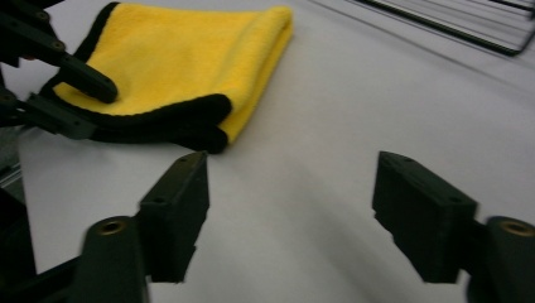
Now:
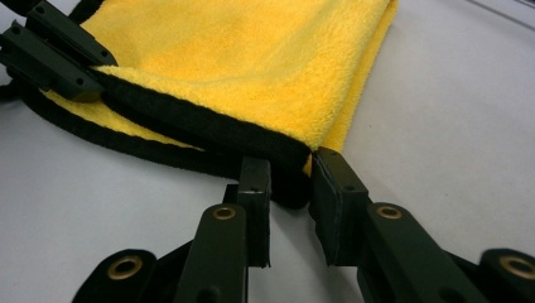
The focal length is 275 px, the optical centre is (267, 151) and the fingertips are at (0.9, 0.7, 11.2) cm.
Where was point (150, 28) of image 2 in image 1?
[130, 63]
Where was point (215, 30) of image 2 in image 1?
[174, 59]
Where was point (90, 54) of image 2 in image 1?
[100, 83]
